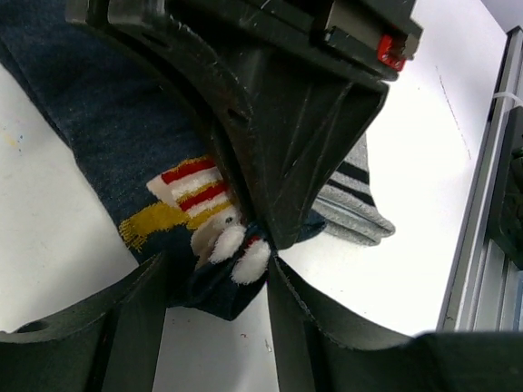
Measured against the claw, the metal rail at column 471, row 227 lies right.
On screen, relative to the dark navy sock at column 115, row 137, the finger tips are lower.
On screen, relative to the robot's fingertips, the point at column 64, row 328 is lower.
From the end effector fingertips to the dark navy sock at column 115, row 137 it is 7.0 centimetres.
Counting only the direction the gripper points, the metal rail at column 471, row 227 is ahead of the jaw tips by 10.6 centimetres.
